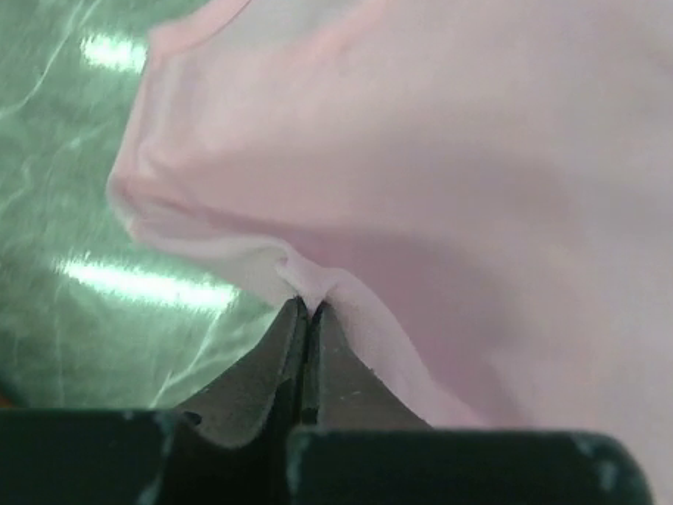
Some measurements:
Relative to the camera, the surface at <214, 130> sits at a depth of 281 mm.
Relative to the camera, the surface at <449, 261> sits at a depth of 298 mm.
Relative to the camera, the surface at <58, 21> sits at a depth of 269 mm.
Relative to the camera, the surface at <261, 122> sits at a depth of 281 mm.
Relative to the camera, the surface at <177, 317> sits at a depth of 301 mm.
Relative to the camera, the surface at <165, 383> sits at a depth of 308 mm.
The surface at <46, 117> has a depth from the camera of 278 mm.
